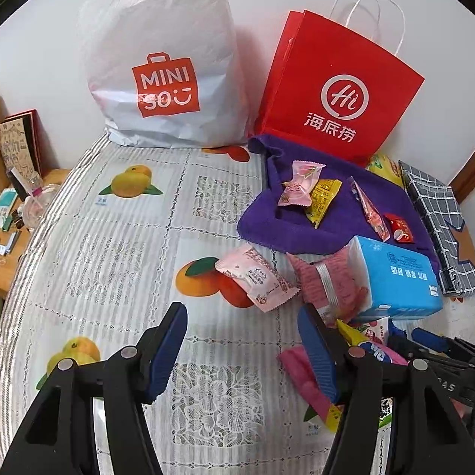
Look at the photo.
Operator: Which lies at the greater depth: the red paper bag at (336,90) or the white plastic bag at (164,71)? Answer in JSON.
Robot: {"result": "red paper bag"}
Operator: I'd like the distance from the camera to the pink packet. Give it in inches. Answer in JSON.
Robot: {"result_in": 8.6}
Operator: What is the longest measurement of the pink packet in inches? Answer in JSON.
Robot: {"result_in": 3.0}
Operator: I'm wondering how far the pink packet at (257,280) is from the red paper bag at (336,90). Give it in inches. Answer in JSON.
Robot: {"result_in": 12.6}
